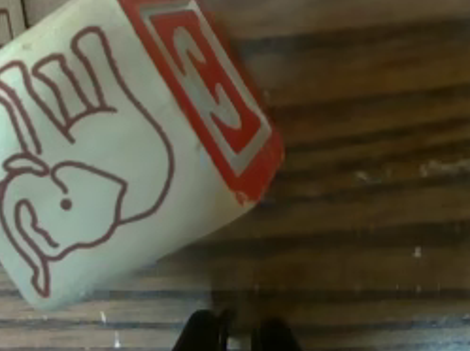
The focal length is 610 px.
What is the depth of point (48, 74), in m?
0.07
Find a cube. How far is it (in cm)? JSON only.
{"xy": [102, 136], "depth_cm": 6.7}
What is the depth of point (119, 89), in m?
0.07
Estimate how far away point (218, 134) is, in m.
0.07
